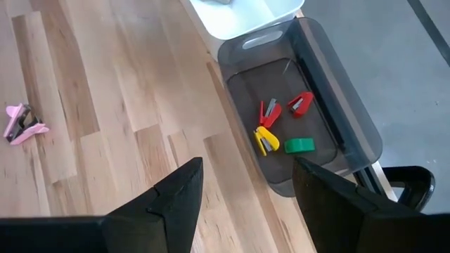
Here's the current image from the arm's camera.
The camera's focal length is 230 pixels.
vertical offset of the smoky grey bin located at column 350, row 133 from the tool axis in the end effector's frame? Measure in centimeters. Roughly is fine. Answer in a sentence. The up/down move of the end effector in its own frame that lines it up with the smoky grey bin located at column 350, row 133 is 6 centimeters down.
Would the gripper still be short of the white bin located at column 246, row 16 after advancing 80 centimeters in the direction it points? No
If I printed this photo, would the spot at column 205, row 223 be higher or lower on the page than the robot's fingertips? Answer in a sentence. In the photo, the spot at column 205, row 223 appears lower than the robot's fingertips.
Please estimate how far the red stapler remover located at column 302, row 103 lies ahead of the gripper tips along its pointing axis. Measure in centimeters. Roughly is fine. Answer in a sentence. In the gripper's forward direction, the gap from the tips to the red stapler remover located at column 302, row 103 measures 22 centimeters.
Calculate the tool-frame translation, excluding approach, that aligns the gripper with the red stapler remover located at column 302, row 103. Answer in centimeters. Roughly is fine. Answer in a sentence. To center the red stapler remover located at column 302, row 103 on the tool axis, the gripper moves 9 centimeters right and 3 centimeters down.
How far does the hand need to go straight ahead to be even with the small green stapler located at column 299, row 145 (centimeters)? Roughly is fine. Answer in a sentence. The forward distance from the fingertips along the gripper's axis to the small green stapler located at column 299, row 145 is 18 centimeters.
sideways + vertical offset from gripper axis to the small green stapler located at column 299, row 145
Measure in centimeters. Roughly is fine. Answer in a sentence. Aligning the claw with the small green stapler located at column 299, row 145 in the gripper's frame takes 8 centimeters right and 7 centimeters down.
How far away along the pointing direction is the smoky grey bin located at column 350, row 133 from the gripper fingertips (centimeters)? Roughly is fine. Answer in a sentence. To be level with the smoky grey bin located at column 350, row 133, the gripper must still advance 19 centimeters.
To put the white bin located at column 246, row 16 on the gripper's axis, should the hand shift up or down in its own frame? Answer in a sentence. In the gripper's own frame, the vertical direction toward the white bin located at column 246, row 16 is up.
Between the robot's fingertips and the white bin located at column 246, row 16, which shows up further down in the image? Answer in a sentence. In the image, the robot's fingertips appear further down.
